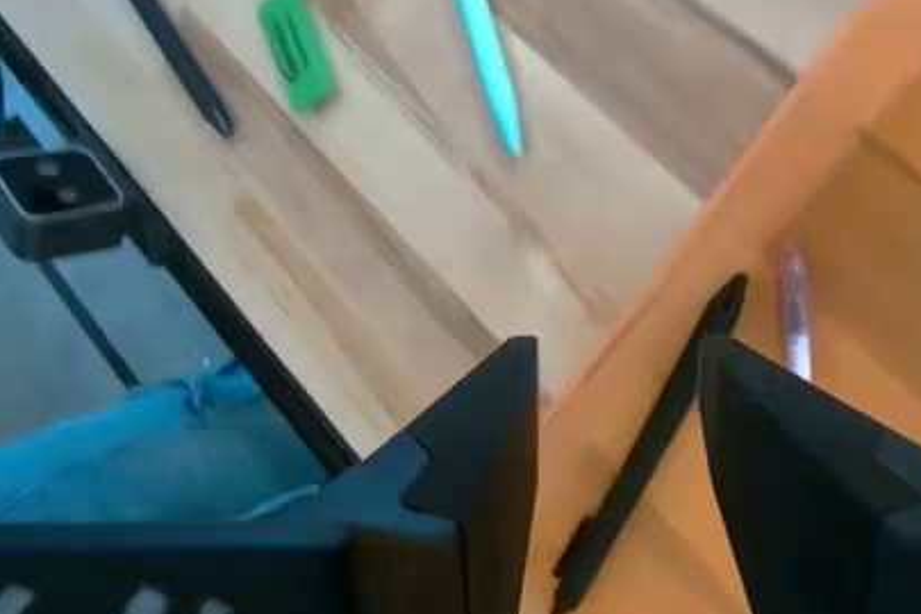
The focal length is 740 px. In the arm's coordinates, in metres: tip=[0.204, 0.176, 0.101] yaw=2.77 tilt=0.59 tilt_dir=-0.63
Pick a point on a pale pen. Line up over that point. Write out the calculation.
Pale pen: at (794, 321)
Spot straight below the gripper: (821, 235)
Gap right in the image ~ -0.004 m
Gap up in the image ~ -0.024 m
Image right, in the arm's axes = (cos(yaw), sin(yaw)) = (cos(2.77), sin(2.77)) = (-0.932, 0.363)
Image up, in the arm's axes = (-sin(yaw), cos(yaw)) = (-0.363, -0.932)
Move = gap right * image right + gap up * image up = -0.004 * (-0.932, 0.363) + (-0.024) * (-0.363, -0.932) = (0.012, 0.021) m
Target = tip + move = (0.204, 0.176) + (0.012, 0.021) = (0.216, 0.197) m
Distance to move = sqrt(0.012**2 + 0.021**2) = 0.024 m
Lined up already (within 0.02 m)? 0.024 >= 0.02, so no
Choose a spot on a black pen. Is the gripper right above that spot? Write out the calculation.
Black pen: at (646, 444)
Spot straight below the gripper: (821, 235)
Gap right in the image ~ -0.046 m
Gap up in the image ~ -0.072 m
Image right, in the arm's axes = (cos(yaw), sin(yaw)) = (cos(2.77), sin(2.77)) = (-0.932, 0.363)
Image up, in the arm's axes = (-sin(yaw), cos(yaw)) = (-0.363, -0.932)
Move = gap right * image right + gap up * image up = -0.046 * (-0.932, 0.363) + (-0.072) * (-0.363, -0.932) = (0.069, 0.050) m
Target = tip + move = (0.204, 0.176) + (0.069, 0.050) = (0.273, 0.226) m
Distance to move = sqrt(0.069**2 + 0.050**2) = 0.085 m
Lined up (within 0.02 m)? 0.085 >= 0.02, so no
